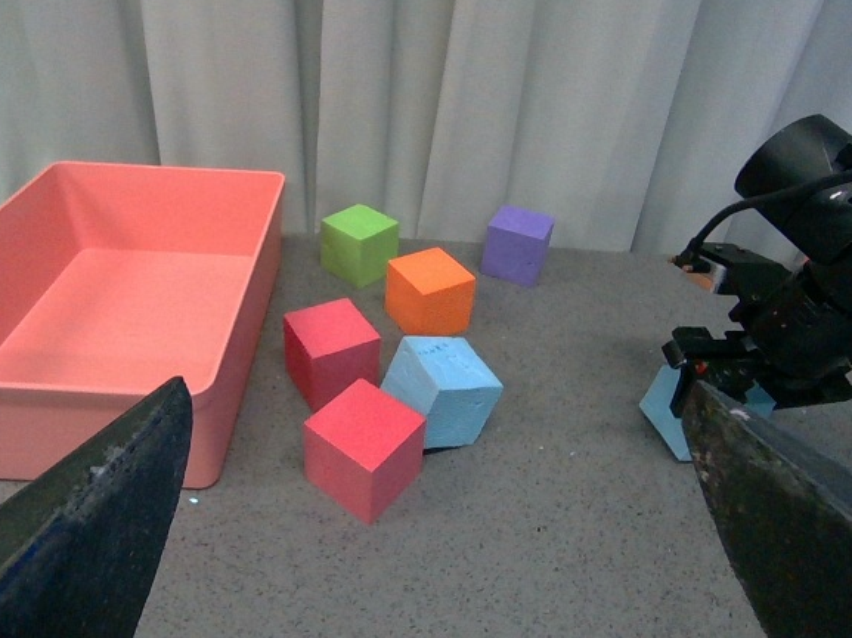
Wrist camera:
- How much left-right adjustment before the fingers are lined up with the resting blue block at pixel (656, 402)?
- right 21 centimeters
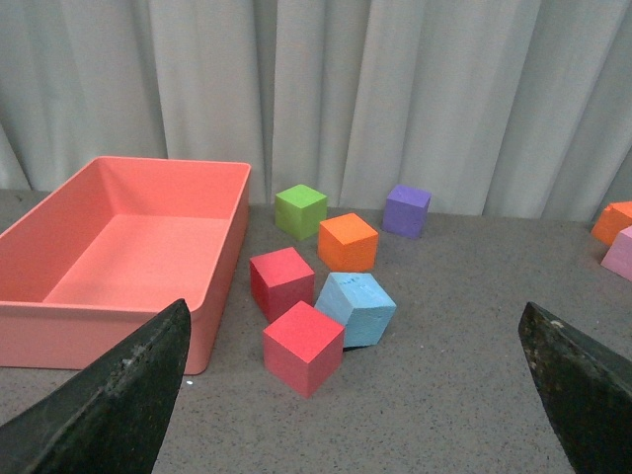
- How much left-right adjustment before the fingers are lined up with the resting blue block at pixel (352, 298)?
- right 3 centimeters
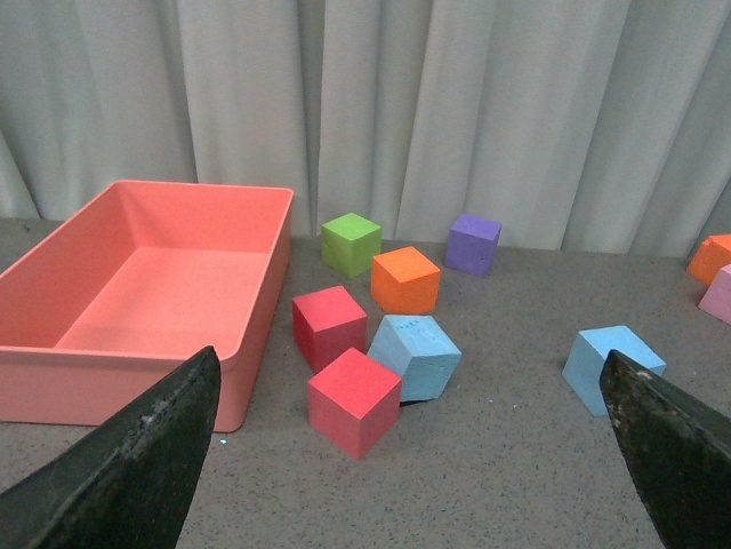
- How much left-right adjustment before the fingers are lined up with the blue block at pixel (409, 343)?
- right 3 centimeters
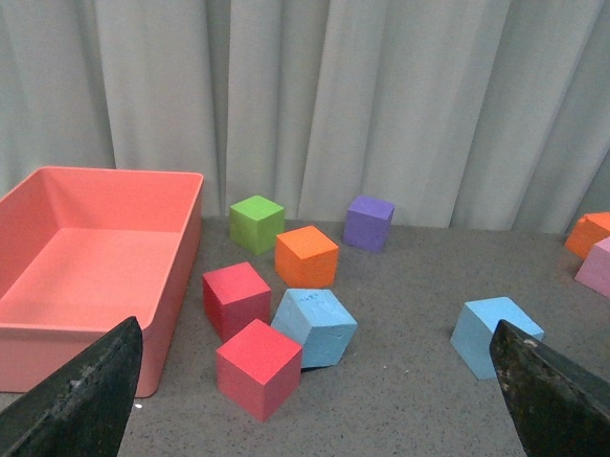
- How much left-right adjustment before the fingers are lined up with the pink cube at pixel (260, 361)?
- left 2 centimeters
